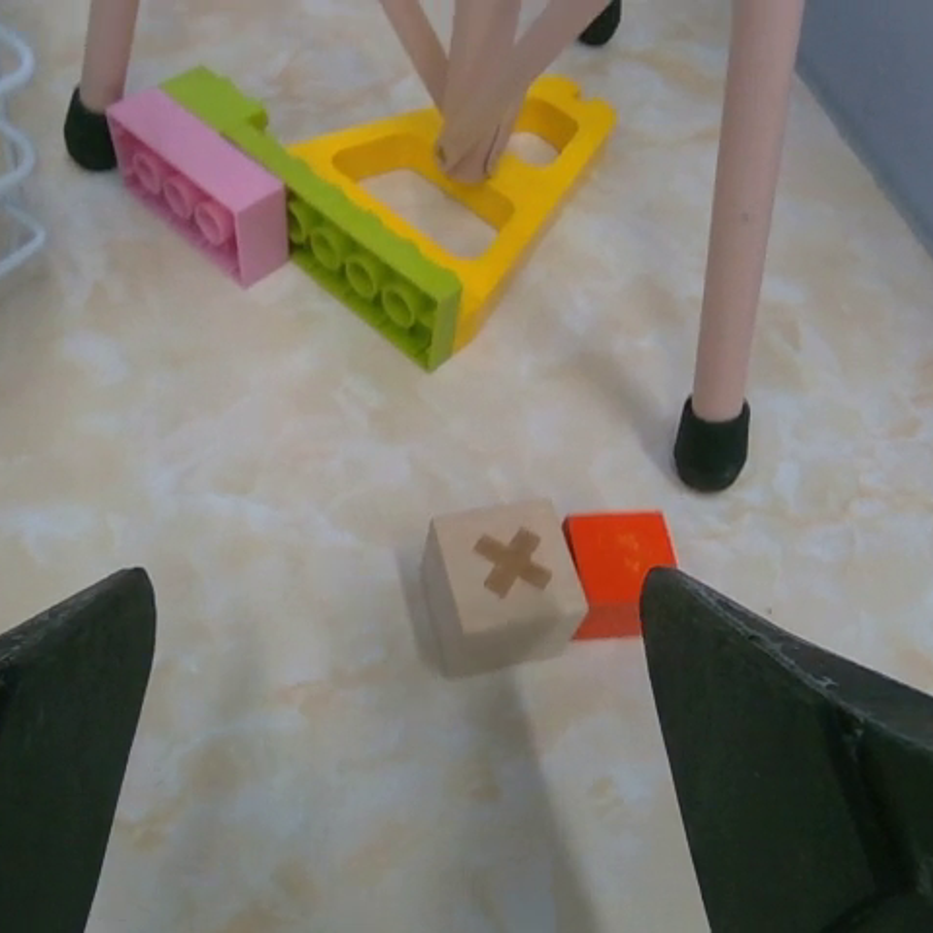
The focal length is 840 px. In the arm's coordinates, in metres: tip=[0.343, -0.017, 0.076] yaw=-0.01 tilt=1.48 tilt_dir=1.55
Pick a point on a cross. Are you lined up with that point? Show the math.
Cross: pixel (510, 554)
Going straight down, the gripper lands at: (384, 712)
Gap right in the picture ~ 0.028 m
Gap up in the picture ~ 0.027 m
Picture right, in the arm's axes = (cos(yaw), sin(yaw)) = (cos(-0.01), sin(-0.01)) = (1.000, -0.010)
Picture up, in the arm's axes = (-sin(yaw), cos(yaw)) = (0.010, 1.000)
Move = gap right * picture right + gap up * picture up = 0.028 * (1.000, -0.010) + 0.027 * (0.010, 1.000) = (0.028, 0.027) m
New position = tip + move = (0.343, -0.017) + (0.028, 0.027) = (0.371, 0.010) m
Distance to move = sqrt(0.028**2 + 0.027**2) = 0.039 m
Lined up (within 0.02 m)? 0.039 >= 0.02, so no
